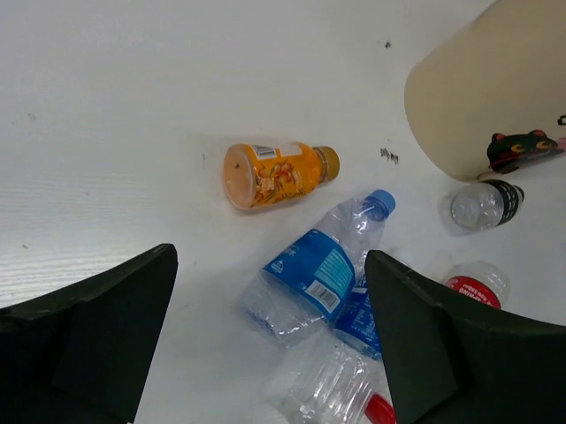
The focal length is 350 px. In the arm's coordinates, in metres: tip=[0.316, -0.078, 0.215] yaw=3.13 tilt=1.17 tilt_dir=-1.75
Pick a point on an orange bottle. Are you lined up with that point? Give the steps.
Orange bottle: pixel (263, 176)
Going straight down, the gripper lands at: (197, 282)
Gap right in the picture ≈ 0.039 m
Gap up in the picture ≈ 0.087 m
Picture right, in the arm's axes = (cos(yaw), sin(yaw)) = (cos(3.13), sin(3.13)) = (-1.000, 0.012)
Picture up, in the arm's axes = (-sin(yaw), cos(yaw)) = (-0.012, -1.000)
Move = gap right × picture right + gap up × picture up = 0.039 × (-1.000, 0.012) + 0.087 × (-0.012, -1.000) = (-0.040, -0.087) m
New position = tip + move = (0.316, -0.078) + (-0.040, -0.087) = (0.276, -0.165) m
Length of the move = √((-0.040)² + (-0.087)²) = 0.096 m
Lined up (within 0.02 m)? 0.096 ≥ 0.02, so no
